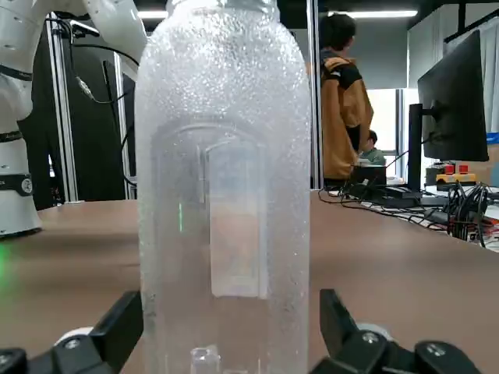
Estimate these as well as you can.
Prompt: up/down in my cam frame to face the cube
Response: Down

Prompt: To get my fingers lined up with the cube, which way and how far do I move sideways?
Response: 1.1 cm to the left

